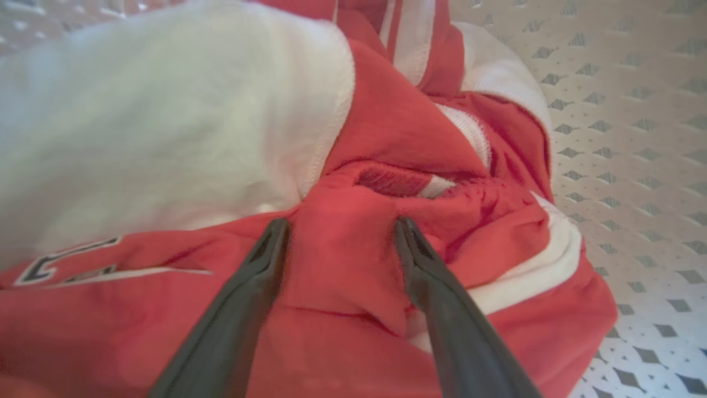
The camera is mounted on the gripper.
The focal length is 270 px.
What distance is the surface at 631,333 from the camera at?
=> 10.9 cm.
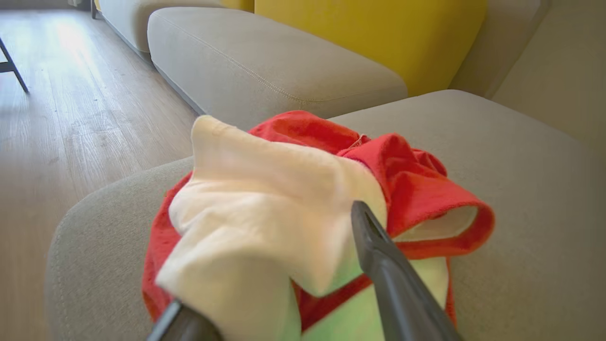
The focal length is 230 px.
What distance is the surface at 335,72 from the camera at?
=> 59.5 cm.
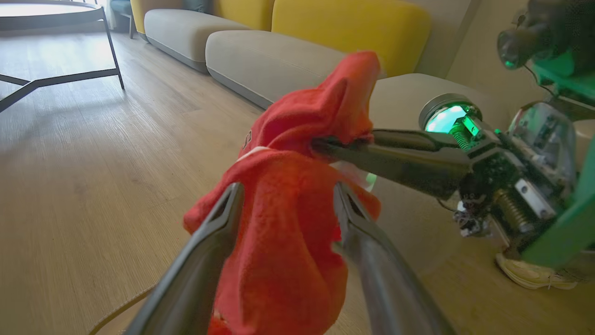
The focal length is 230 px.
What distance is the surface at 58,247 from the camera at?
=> 58.8 cm.
